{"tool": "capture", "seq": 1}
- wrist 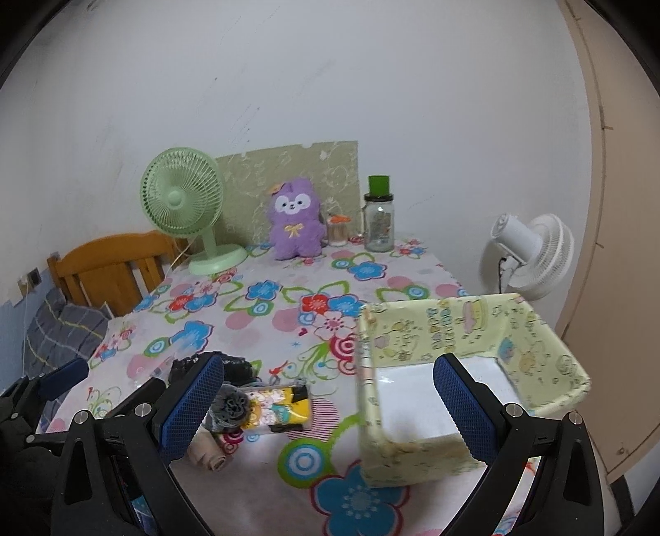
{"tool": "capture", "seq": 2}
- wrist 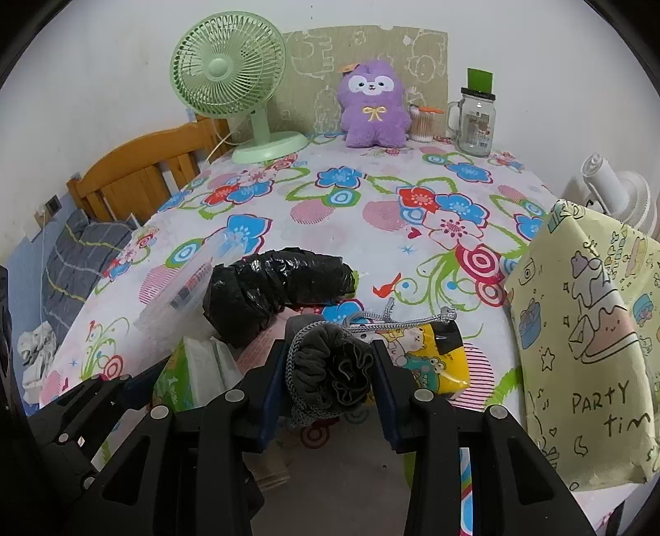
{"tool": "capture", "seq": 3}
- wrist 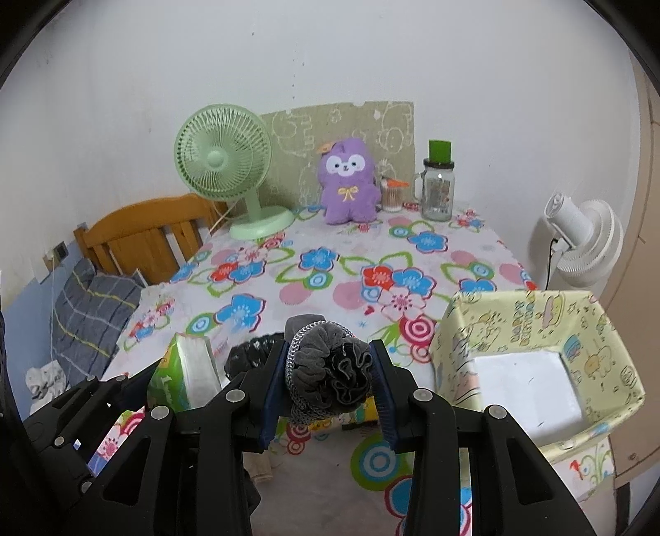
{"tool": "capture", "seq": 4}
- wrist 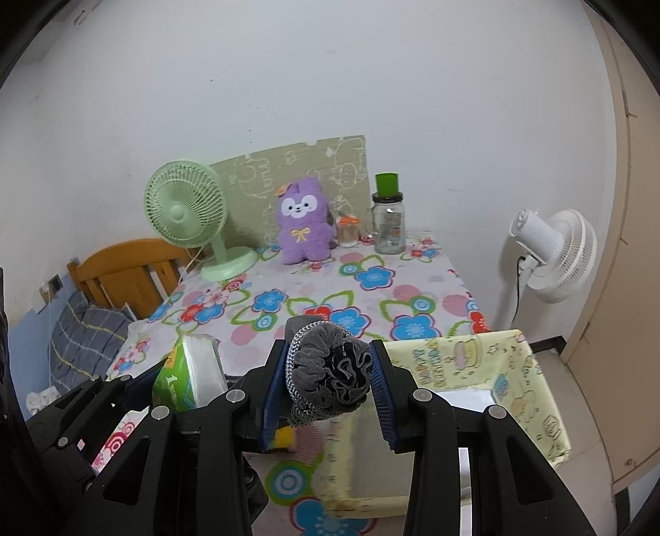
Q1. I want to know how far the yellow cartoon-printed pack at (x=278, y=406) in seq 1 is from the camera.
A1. approx. 22.4 cm

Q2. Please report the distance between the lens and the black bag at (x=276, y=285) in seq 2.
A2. approx. 16.5 cm

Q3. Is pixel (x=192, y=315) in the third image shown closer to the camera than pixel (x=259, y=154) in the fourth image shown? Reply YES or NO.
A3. YES

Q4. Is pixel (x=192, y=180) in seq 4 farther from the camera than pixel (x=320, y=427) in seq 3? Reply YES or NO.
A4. YES

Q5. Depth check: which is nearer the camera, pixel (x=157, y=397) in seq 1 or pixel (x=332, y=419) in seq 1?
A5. pixel (x=157, y=397) in seq 1

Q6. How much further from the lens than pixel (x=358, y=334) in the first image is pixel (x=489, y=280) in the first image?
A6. approx. 60.3 cm

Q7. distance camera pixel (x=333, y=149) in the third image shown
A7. approx. 57.9 cm

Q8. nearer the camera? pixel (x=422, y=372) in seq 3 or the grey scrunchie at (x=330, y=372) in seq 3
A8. the grey scrunchie at (x=330, y=372) in seq 3

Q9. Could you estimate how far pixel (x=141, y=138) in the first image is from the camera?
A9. approx. 58.0 cm

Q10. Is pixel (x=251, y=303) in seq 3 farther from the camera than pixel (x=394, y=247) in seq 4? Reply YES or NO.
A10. NO

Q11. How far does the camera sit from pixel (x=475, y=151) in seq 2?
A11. approx. 40.8 cm

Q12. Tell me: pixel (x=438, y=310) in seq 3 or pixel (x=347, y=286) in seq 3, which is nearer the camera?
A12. pixel (x=438, y=310) in seq 3

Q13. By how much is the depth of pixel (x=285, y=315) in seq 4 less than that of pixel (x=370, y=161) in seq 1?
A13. 21.7 cm

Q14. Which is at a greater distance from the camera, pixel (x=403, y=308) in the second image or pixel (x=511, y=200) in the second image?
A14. pixel (x=511, y=200) in the second image

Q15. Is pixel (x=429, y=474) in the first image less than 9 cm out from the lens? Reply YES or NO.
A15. NO

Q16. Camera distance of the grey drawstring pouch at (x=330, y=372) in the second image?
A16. approx. 9.4 cm

